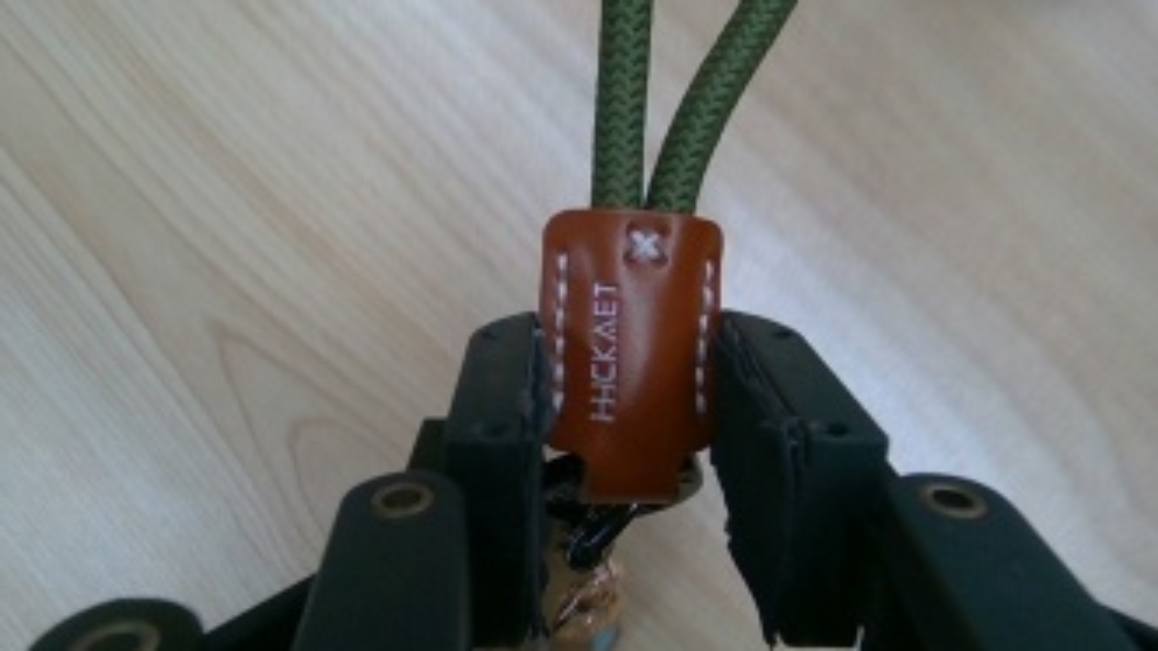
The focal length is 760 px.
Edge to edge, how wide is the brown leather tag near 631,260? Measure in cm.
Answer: That'd be about 1.8 centimeters.
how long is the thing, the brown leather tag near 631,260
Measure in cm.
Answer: I'd put the brown leather tag near 631,260 at 3.3 centimeters.
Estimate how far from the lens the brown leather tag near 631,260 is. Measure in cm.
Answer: Looks like 8.4 centimeters.
